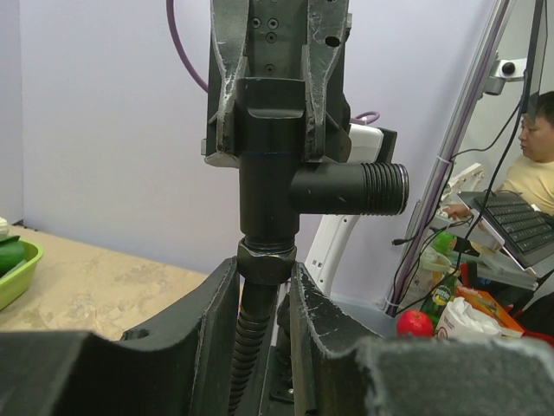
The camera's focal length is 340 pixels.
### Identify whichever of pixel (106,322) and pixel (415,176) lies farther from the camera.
pixel (415,176)

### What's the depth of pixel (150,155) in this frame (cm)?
85

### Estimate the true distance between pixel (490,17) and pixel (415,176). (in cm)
35

